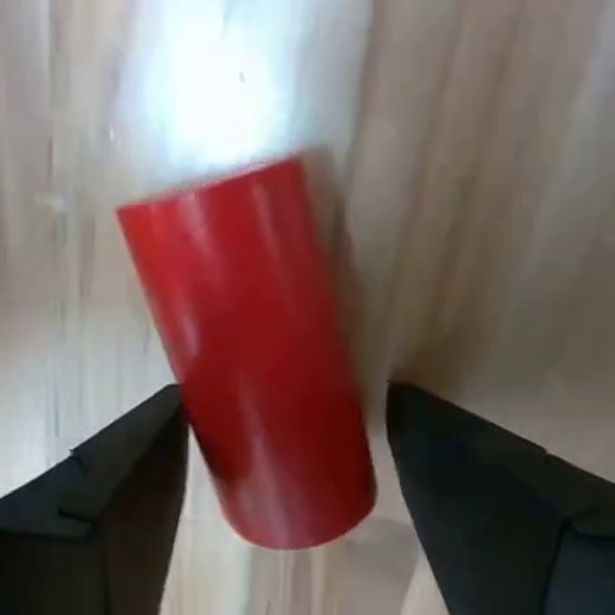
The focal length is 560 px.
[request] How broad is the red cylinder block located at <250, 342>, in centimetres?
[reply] Approximately 2.8 centimetres.
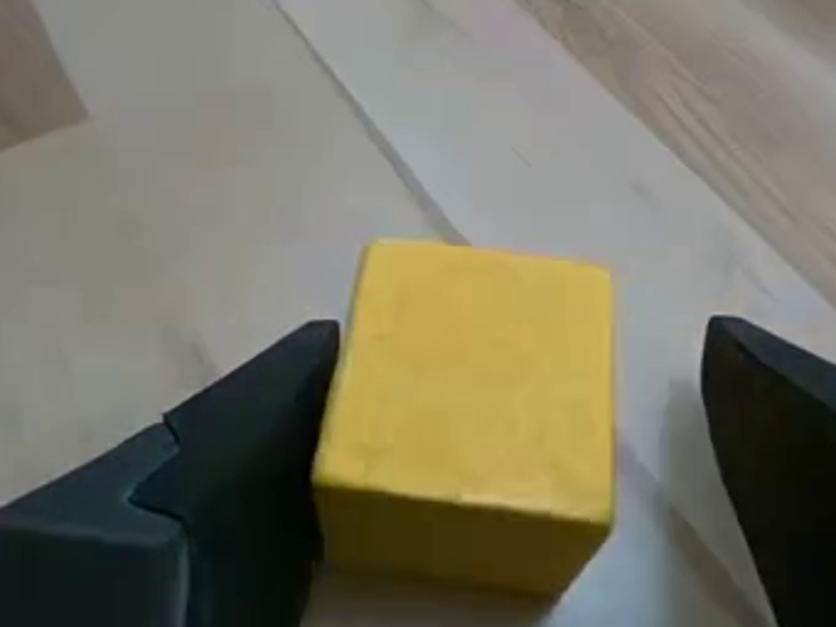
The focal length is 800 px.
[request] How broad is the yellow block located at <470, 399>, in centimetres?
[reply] Approximately 3.0 centimetres.
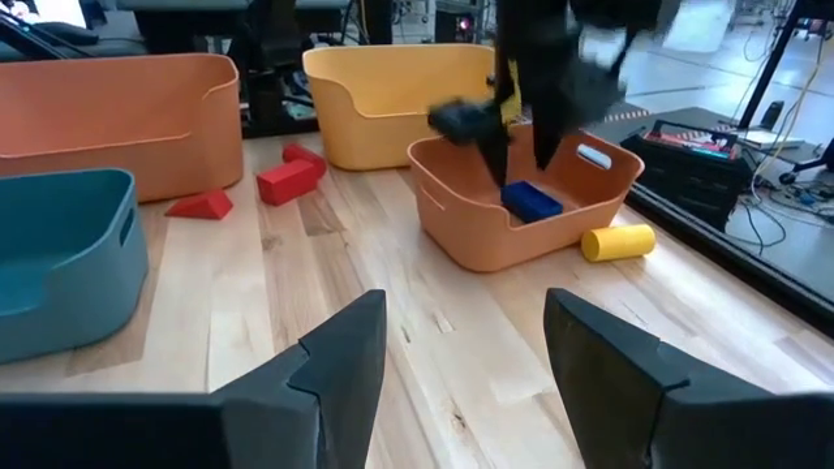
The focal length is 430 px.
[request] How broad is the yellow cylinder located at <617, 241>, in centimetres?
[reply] Approximately 3.0 centimetres.
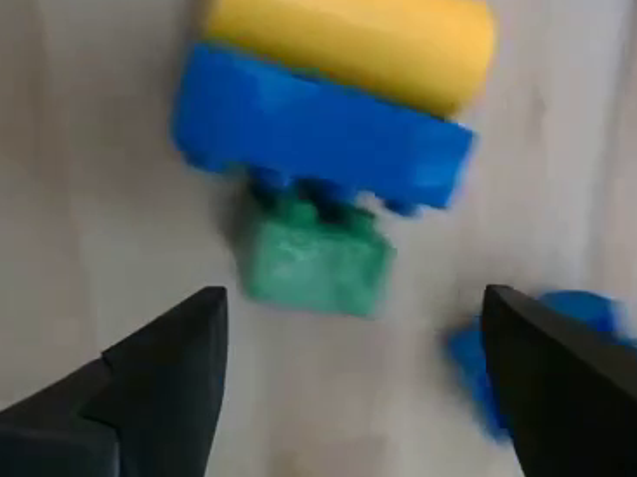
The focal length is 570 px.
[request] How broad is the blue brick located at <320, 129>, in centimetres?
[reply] Approximately 2.3 centimetres.
